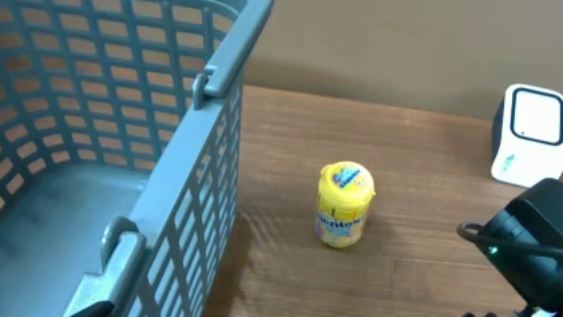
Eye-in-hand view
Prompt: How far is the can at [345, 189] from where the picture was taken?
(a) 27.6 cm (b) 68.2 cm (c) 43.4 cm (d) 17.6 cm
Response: (c)

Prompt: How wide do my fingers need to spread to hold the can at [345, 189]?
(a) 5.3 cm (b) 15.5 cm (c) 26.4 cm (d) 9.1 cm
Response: (a)

